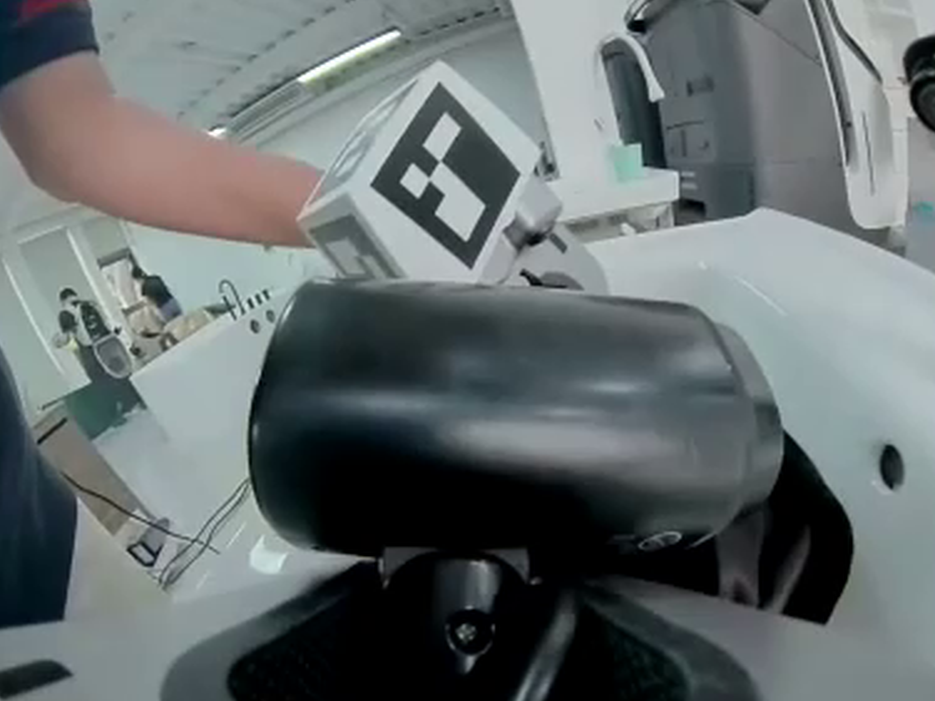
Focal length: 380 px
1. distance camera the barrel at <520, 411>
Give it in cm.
about 8.0 cm
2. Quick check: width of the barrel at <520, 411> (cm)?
about 6.5 cm
